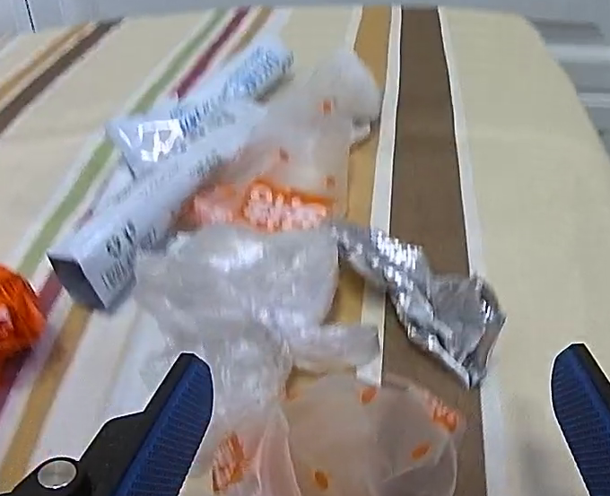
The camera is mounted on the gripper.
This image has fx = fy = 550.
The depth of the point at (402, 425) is 11 centimeters.
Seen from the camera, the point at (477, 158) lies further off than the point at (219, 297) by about 9 centimeters.
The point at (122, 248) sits 19 centimeters from the camera.
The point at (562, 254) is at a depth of 19 centimeters.
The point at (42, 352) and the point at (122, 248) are 5 centimeters apart.
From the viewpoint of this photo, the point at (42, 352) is 19 centimeters away.
